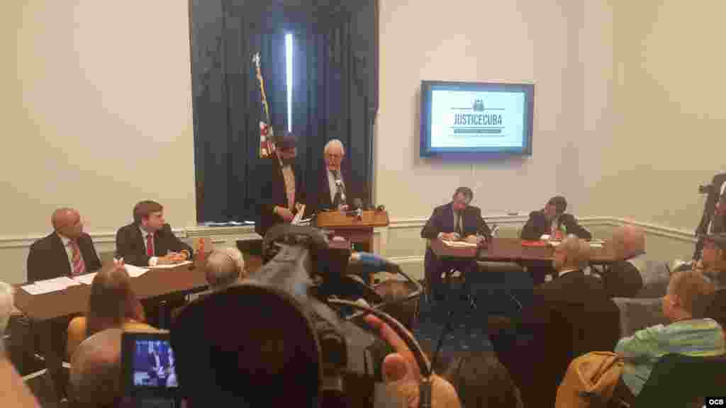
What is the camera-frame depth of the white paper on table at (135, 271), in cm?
370.2
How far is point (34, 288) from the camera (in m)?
3.285
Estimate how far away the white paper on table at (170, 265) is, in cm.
387.9
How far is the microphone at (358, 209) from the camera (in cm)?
450.8
